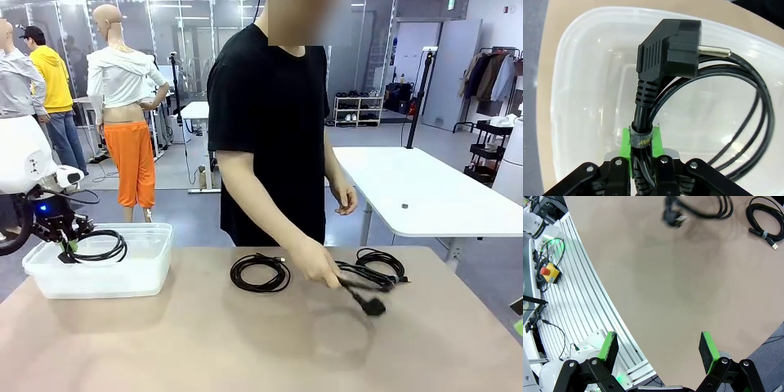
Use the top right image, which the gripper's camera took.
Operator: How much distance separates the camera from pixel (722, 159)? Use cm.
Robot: That's 28.5 centimetres.
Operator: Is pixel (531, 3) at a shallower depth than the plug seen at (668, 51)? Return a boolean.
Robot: false
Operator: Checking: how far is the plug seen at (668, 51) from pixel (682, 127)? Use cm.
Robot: Approximately 16.7 centimetres.
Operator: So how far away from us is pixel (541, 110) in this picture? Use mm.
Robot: Depth: 238 millimetres.
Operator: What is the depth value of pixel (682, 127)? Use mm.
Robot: The camera is 258 millimetres from pixel (682, 127).
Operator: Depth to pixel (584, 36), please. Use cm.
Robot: The camera is 12.4 centimetres from pixel (584, 36).
